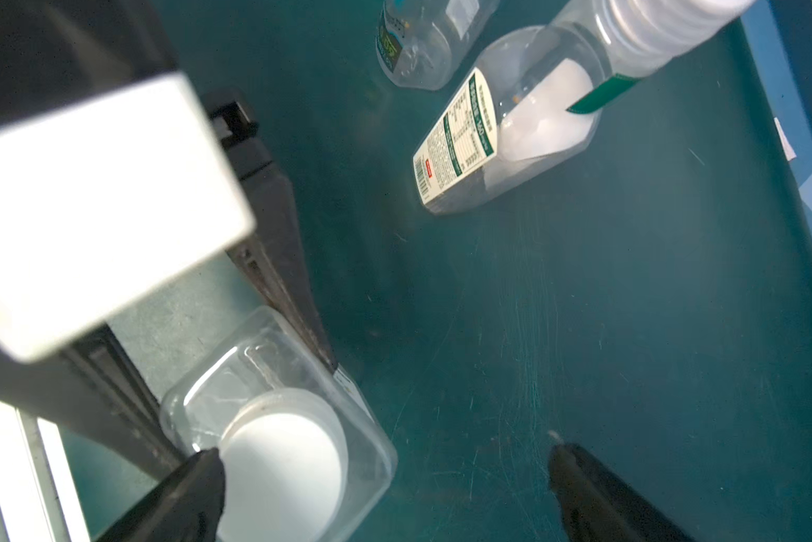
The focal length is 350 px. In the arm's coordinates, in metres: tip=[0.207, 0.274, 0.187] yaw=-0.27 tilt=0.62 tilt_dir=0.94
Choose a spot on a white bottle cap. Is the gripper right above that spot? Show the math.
White bottle cap: pixel (284, 457)
Where the gripper would land: (365, 438)
Error right in the picture: about -0.027 m
Error up in the picture: about 0.003 m
Picture right, in the arm's axes = (cos(yaw), sin(yaw)) = (cos(-0.27), sin(-0.27)) = (0.964, -0.267)
Picture up, in the arm's axes = (-sin(yaw), cos(yaw)) = (0.267, 0.964)
Move = error right * picture right + error up * picture up = -0.027 * (0.964, -0.267) + 0.003 * (0.267, 0.964) = (-0.025, 0.010) m
Target = tip + move = (0.207, 0.274) + (-0.025, 0.010) = (0.182, 0.284) m
Distance to move = sqrt((-0.025)^2 + 0.010^2) = 0.027 m
Lined up (within 0.02 m)? 0.027 >= 0.02, so no
